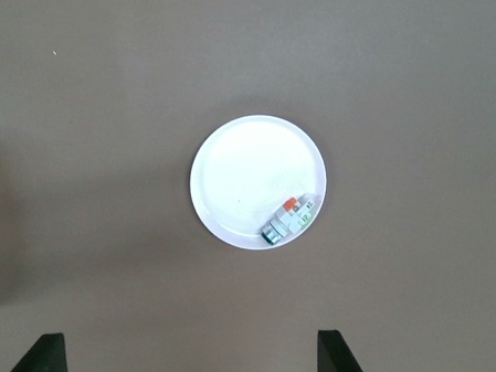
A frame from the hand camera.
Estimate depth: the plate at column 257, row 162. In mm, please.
Maybe 589 millimeters.
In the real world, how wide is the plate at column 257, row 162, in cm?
About 18.4 centimeters across.
